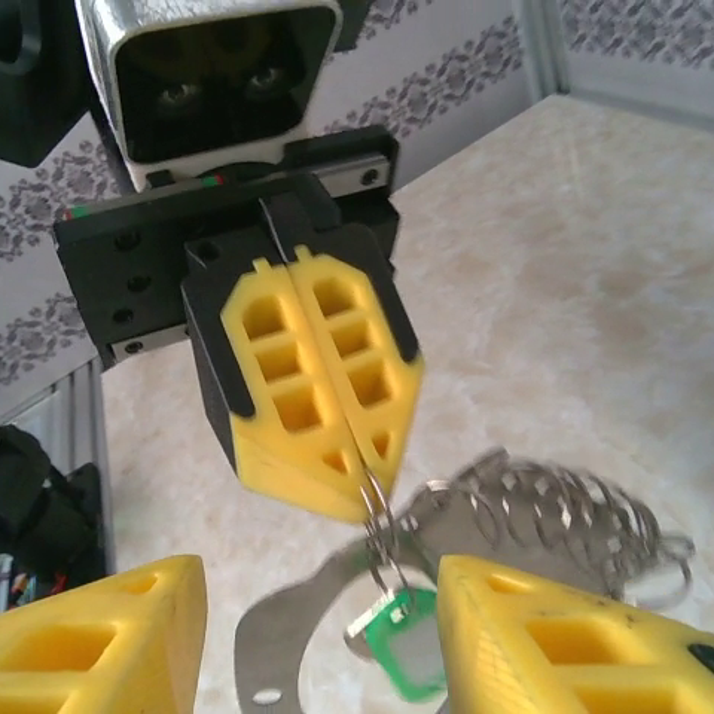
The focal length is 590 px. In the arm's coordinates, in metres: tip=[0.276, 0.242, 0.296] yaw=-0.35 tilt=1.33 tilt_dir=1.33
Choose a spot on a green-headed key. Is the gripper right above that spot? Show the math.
Green-headed key: at (400, 644)
Where the gripper would land: below the picture
Gap right in the picture ≈ -0.005 m
Gap up in the picture ≈ 0.014 m
Picture right, in the arm's axes = (cos(yaw), sin(yaw)) = (cos(-0.35), sin(-0.35)) = (0.939, -0.343)
Picture up, in the arm's axes = (-sin(yaw), cos(yaw)) = (0.343, 0.939)
Move = gap right × picture right + gap up × picture up = -0.005 × (0.939, -0.343) + 0.014 × (0.343, 0.939) = (0.000, 0.015) m
Target = tip + move = (0.276, 0.242) + (0.000, 0.015) = (0.276, 0.257) m
Distance to move = √(0.000² + 0.015²) = 0.015 m
Lined up (within 0.02 m)? 0.015 < 0.02, so yes
